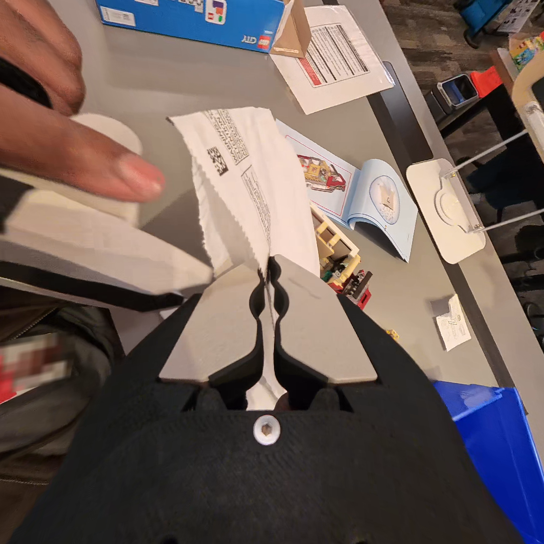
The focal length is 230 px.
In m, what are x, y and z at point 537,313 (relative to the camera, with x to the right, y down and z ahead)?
(2.343, 0.366, 2.013)

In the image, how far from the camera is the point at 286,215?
150 mm

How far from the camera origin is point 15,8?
0.264 feet

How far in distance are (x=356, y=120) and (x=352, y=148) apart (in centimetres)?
7.3

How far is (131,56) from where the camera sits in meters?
0.336

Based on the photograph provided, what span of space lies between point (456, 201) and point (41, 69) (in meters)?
0.659

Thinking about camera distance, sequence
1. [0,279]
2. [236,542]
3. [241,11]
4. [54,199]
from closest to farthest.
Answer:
[236,542] < [54,199] < [0,279] < [241,11]

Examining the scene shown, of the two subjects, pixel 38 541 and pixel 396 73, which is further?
pixel 396 73

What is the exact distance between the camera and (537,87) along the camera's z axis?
0.376 m

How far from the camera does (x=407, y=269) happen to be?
1.427 ft

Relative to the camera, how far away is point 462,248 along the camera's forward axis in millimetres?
496

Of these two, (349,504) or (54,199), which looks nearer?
(349,504)

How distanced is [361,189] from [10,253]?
1.385ft

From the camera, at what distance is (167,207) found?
31.1 centimetres

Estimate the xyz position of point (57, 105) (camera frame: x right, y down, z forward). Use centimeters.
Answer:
(-8.8, -6.8, 9.3)

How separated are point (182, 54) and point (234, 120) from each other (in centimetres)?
38.4

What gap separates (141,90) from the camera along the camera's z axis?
33.1 centimetres
